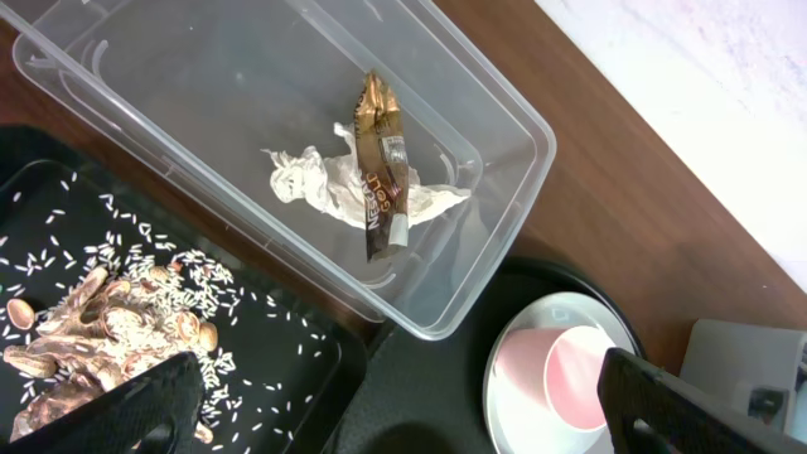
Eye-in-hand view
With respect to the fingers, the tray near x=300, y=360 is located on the left.
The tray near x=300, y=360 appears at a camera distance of 0.312 metres.
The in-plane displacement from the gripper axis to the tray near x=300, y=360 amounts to 0.079 metres to the left and 0.155 metres down.
